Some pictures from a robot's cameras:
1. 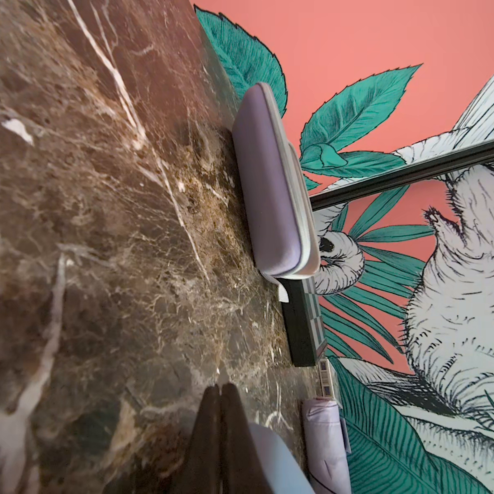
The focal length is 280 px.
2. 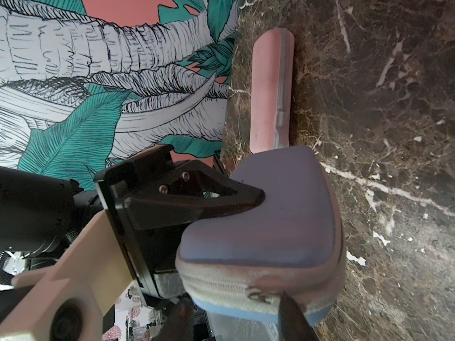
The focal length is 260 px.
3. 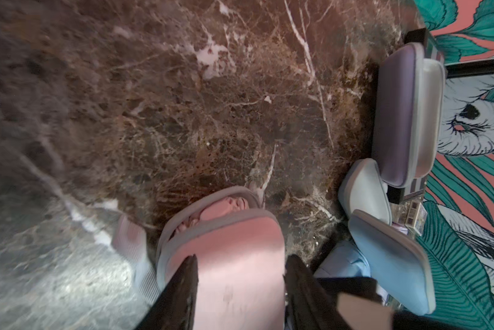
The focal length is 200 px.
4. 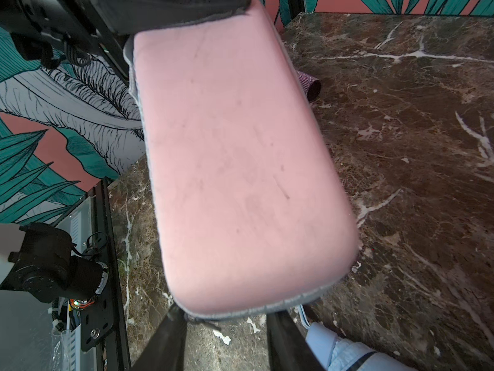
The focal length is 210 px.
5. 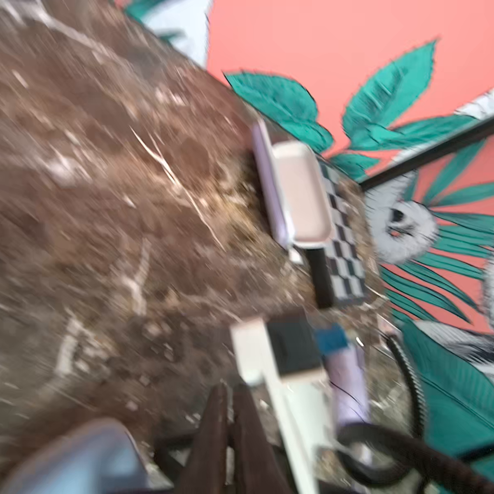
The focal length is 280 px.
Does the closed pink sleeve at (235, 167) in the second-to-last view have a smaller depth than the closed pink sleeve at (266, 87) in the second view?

yes

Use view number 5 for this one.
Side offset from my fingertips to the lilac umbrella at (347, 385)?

right 173 millimeters

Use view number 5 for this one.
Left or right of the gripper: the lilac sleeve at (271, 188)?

right

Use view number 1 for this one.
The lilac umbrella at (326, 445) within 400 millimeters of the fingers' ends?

yes

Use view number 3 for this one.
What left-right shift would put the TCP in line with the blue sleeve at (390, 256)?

right 165 millimeters

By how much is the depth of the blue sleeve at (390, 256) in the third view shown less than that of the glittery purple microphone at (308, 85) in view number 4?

143 millimeters

